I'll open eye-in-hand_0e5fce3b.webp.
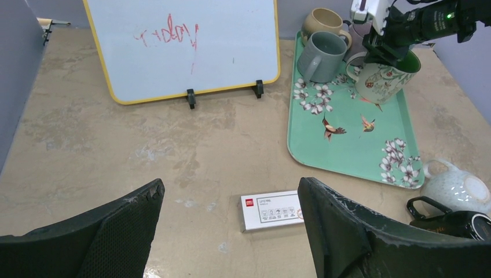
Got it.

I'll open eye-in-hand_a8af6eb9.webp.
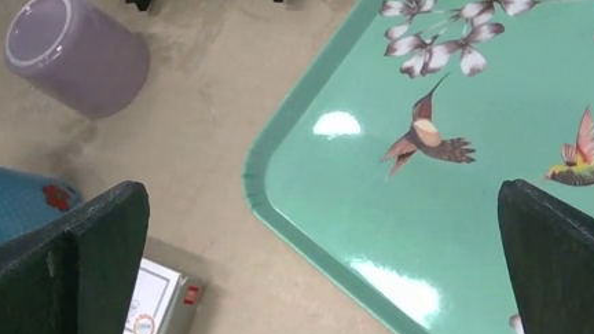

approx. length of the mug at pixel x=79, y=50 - 114mm
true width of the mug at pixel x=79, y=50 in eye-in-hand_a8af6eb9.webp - 80mm
